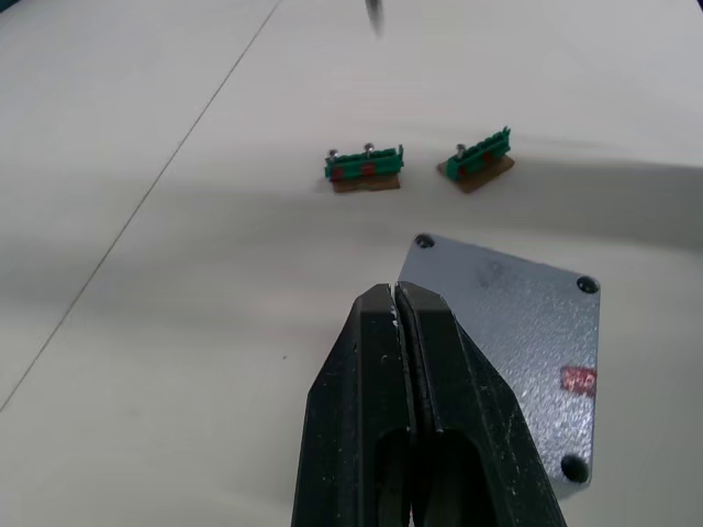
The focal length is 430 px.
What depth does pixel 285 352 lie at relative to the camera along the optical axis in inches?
8.03

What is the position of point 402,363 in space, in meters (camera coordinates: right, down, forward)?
(0.008, 0.016, 0.067)

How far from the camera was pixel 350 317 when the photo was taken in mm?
79

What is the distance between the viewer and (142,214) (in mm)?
264

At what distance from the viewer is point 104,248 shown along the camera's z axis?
0.818ft

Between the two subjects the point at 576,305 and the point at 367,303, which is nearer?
the point at 367,303

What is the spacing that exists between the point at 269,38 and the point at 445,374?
0.402 m

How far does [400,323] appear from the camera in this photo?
0.077 m

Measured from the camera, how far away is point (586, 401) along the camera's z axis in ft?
0.432

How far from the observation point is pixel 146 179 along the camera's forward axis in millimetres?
283

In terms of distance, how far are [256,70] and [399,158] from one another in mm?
170

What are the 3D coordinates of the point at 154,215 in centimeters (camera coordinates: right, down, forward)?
(-12.1, -2.8, 26.3)

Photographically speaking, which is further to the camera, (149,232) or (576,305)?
(149,232)

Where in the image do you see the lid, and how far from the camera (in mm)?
(516, 318), 150 mm

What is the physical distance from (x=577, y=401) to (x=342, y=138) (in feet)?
0.731

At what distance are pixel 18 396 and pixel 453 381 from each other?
0.726 feet

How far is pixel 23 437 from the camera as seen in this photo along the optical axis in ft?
0.613

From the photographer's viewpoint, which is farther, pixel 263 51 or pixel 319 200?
pixel 263 51
